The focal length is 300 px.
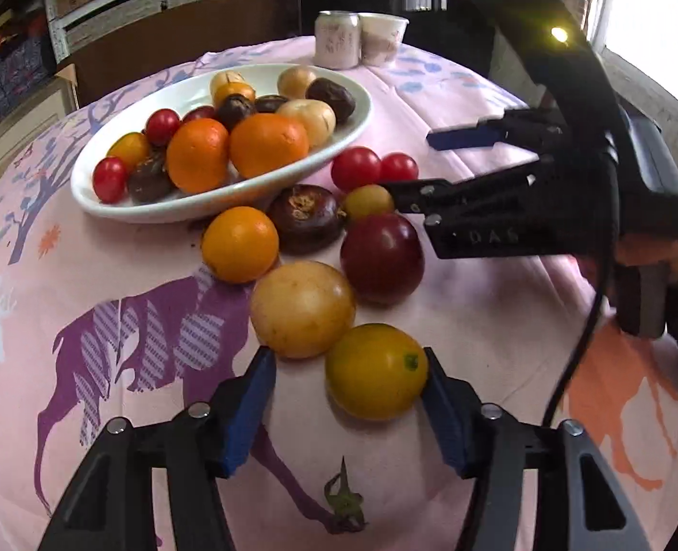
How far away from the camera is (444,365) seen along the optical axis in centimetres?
12.4

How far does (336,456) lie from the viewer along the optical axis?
102mm

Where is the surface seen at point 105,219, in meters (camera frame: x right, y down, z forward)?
(-0.174, -0.042, 0.167)

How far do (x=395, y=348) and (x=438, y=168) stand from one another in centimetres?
16.5

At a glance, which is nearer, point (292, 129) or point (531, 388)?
point (531, 388)

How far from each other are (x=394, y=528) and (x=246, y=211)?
0.15 metres

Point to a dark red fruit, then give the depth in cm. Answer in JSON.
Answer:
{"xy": [381, 258], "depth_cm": 11.9}

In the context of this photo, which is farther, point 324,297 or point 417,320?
point 417,320

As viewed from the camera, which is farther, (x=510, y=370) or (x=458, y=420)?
(x=510, y=370)

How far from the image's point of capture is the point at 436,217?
12.0 cm

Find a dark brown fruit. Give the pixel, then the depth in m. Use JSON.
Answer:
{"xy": [307, 217], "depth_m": 0.146}

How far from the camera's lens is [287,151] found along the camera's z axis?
5.86 inches

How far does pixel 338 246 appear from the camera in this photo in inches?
6.30

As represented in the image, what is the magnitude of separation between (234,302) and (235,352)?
26mm

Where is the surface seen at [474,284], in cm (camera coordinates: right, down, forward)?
(7.4, 0.5, 14.9)

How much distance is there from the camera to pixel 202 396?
0.369ft

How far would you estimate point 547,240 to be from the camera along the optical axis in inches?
3.67

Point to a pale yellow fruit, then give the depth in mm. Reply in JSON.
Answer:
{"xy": [301, 308], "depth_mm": 109}

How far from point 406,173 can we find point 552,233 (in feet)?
0.33

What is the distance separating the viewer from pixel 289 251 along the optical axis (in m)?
0.15
